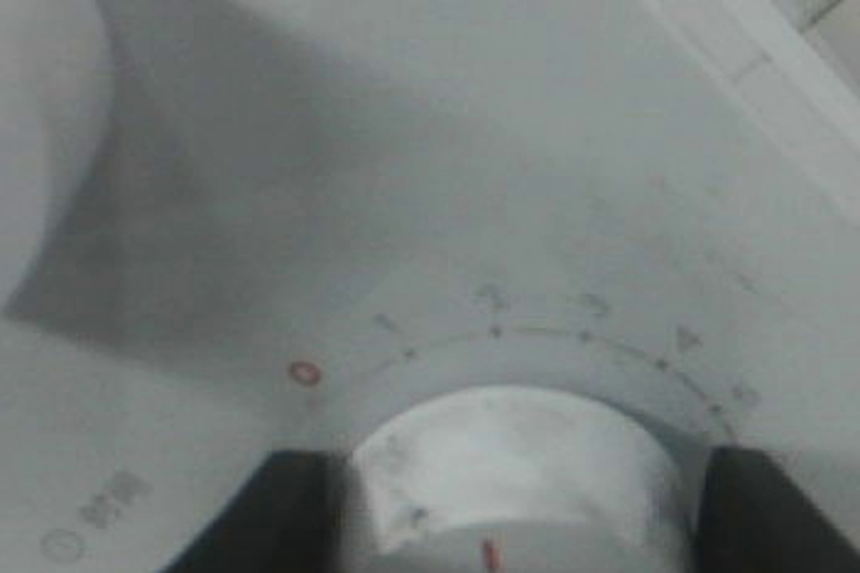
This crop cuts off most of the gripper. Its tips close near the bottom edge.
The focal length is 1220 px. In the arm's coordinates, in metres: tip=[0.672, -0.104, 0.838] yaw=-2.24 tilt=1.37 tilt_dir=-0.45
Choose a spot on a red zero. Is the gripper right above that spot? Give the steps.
Red zero: at (302, 370)
Going straight down, the gripper lands at: (508, 546)
Offset right in the picture ≈ -0.001 m
Offset up in the picture ≈ 0.006 m
Picture right, in the arm's axes = (cos(yaw), sin(yaw)) = (cos(-2.24), sin(-2.24)) = (-0.620, -0.784)
Picture up, in the arm's axes = (-sin(yaw), cos(yaw)) = (0.784, -0.620)
Move = offset right × picture right + offset up × picture up = -0.001 × (-0.620, -0.784) + 0.006 × (0.784, -0.620) = (0.005, -0.003) m
Goal = tip + move = (0.672, -0.104) + (0.005, -0.003) = (0.677, -0.107) m
Length of the move = √(0.005² + (-0.003)²) = 0.006 m
Lined up (within 0.02 m)? 0.006 < 0.02, so yes
